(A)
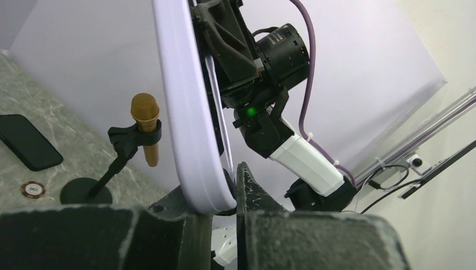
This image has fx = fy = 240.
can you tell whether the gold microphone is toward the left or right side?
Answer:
left
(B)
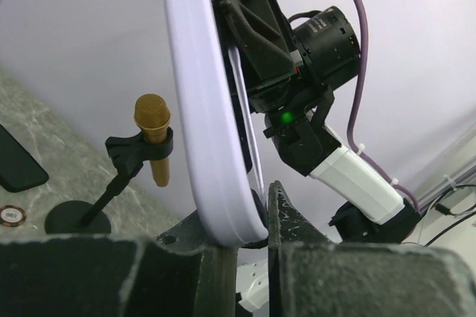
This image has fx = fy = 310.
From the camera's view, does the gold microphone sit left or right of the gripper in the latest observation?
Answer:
left
